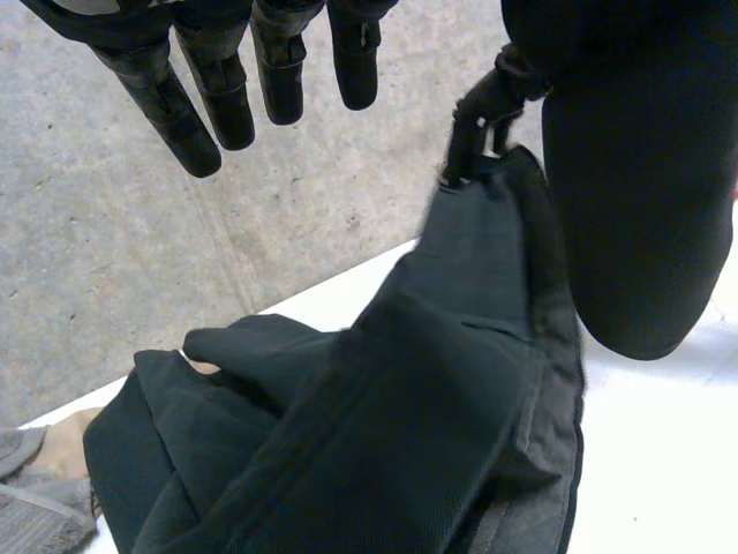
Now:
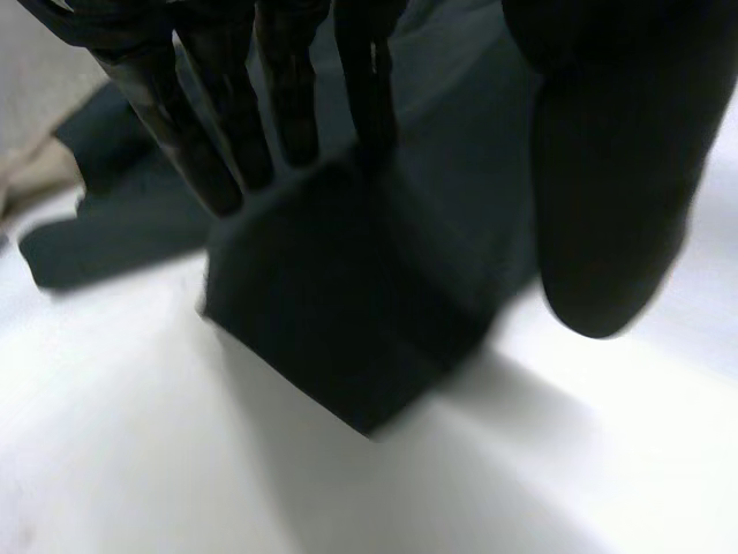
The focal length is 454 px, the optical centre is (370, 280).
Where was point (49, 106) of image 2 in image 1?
[164, 338]
